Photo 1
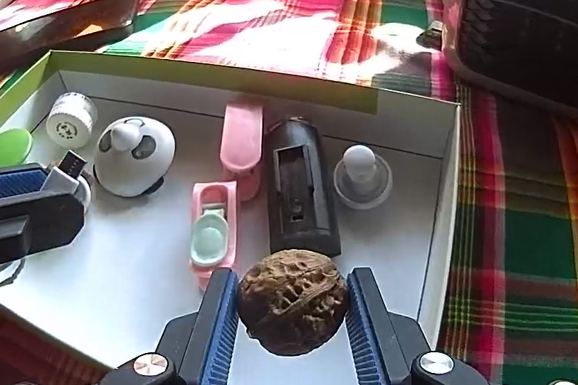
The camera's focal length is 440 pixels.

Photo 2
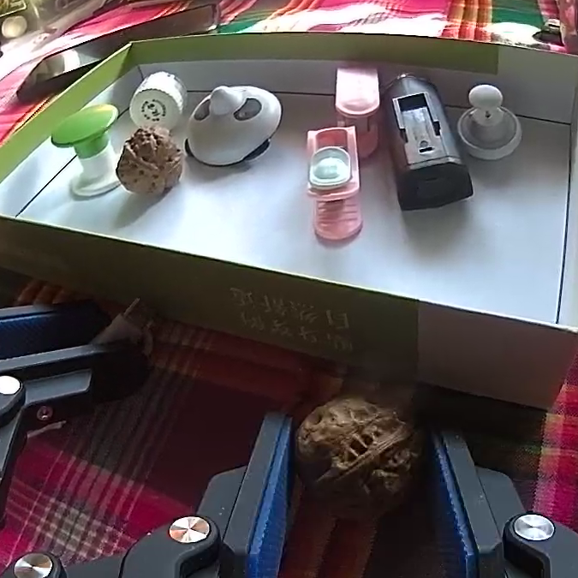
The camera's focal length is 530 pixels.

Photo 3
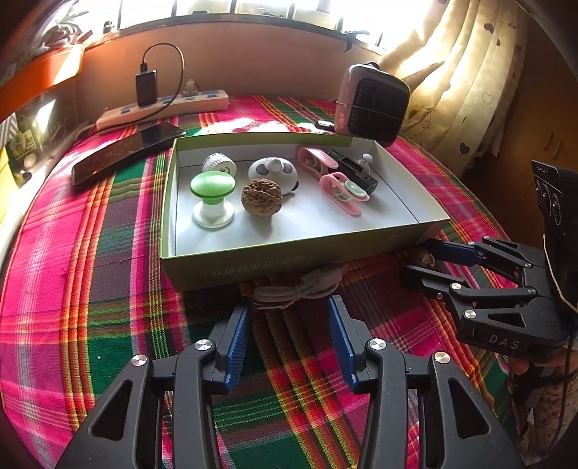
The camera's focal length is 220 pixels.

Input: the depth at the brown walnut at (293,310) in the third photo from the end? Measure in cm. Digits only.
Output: 10.4
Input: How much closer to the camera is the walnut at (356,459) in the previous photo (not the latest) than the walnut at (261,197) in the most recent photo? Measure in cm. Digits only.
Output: 5.4
